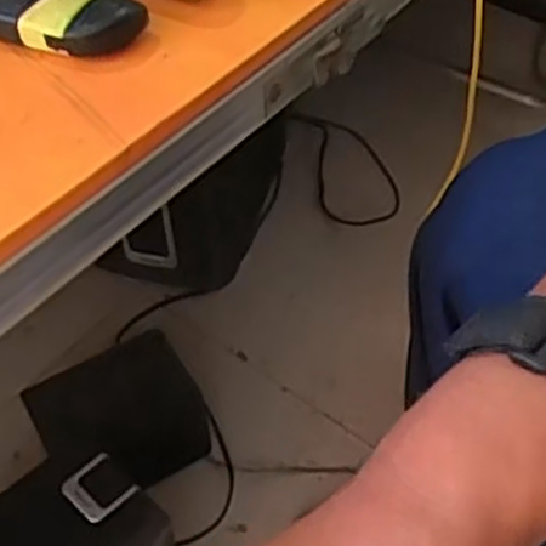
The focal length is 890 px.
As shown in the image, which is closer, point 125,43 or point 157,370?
point 125,43

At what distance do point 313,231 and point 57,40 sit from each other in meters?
0.684

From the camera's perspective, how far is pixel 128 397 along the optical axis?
80.3 cm

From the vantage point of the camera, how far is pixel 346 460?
0.836 metres

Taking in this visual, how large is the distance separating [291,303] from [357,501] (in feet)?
2.597

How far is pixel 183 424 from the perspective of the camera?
82.7 cm

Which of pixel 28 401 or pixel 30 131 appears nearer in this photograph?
pixel 30 131

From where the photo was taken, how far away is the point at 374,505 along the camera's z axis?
0.801ft

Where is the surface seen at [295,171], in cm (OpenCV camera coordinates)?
(2.9, -13.3, 116.3)

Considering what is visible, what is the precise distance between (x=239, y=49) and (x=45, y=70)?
0.276ft

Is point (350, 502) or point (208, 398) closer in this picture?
point (350, 502)

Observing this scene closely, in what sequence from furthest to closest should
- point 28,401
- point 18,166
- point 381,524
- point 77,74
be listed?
point 28,401 > point 77,74 > point 18,166 > point 381,524

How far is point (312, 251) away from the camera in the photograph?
3.420 feet

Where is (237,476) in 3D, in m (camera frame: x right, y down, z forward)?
(-0.034, 0.192, 0.834)

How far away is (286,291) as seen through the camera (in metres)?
1.037

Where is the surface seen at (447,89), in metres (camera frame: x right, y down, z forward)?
(0.229, -0.242, 1.168)

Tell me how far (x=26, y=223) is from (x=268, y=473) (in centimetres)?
55.4

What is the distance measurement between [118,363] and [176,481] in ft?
0.402

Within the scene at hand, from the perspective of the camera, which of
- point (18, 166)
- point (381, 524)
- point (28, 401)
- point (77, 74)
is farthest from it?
point (28, 401)

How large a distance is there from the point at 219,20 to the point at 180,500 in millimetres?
519

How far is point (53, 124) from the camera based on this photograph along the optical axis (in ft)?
1.162

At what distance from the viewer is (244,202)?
113.5 cm

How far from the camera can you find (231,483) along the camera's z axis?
0.830 m
